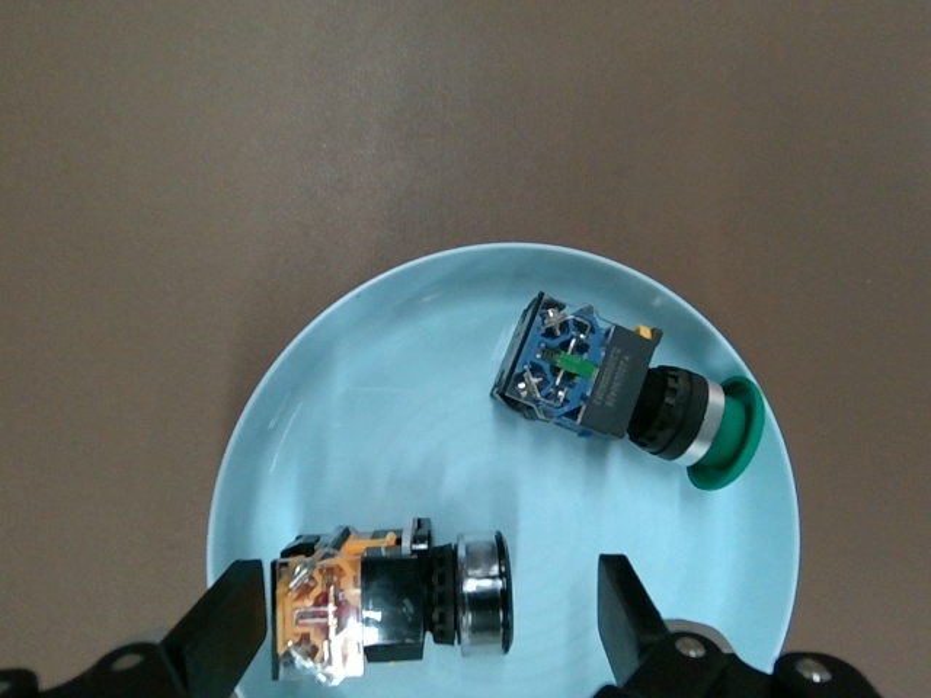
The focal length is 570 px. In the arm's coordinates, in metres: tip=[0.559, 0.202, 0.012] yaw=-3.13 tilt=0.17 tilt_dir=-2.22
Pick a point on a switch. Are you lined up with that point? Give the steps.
Switch: at (383, 598)
Where the gripper would land: (434, 568)
Offset right in the picture ≈ -0.014 m
Offset up in the picture ≈ -0.003 m
Picture right, in the arm's axes = (cos(yaw), sin(yaw)) = (cos(-3.13), sin(-3.13)) = (-1.000, -0.012)
Picture up, in the arm's axes = (-sin(yaw), cos(yaw)) = (0.012, -1.000)
Move = offset right × picture right + offset up × picture up = -0.014 × (-1.000, -0.012) + (-0.003) × (0.012, -1.000) = (0.014, 0.003) m
Target = tip + move = (0.559, 0.202) + (0.014, 0.003) = (0.573, 0.205) m
Distance to move = √(0.014² + 0.003²) = 0.014 m
Lined up (within 0.02 m)? 0.014 < 0.02, so yes
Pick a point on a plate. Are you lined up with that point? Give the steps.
Plate: at (409, 391)
Where the gripper would land: (434, 568)
Offset right in the picture ≈ -0.006 m
Offset up in the picture ≈ 0.052 m
Picture right, in the arm's axes = (cos(yaw), sin(yaw)) = (cos(-3.13), sin(-3.13)) = (-1.000, -0.012)
Picture up, in the arm's axes = (-sin(yaw), cos(yaw)) = (0.012, -1.000)
Move = offset right × picture right + offset up × picture up = -0.006 × (-1.000, -0.012) + 0.052 × (0.012, -1.000) = (0.007, -0.052) m
Target = tip + move = (0.559, 0.202) + (0.007, -0.052) = (0.566, 0.150) m
Distance to move = √(0.007² + (-0.052)²) = 0.052 m
Lined up (within 0.02 m)? 0.052 ≥ 0.02, so no
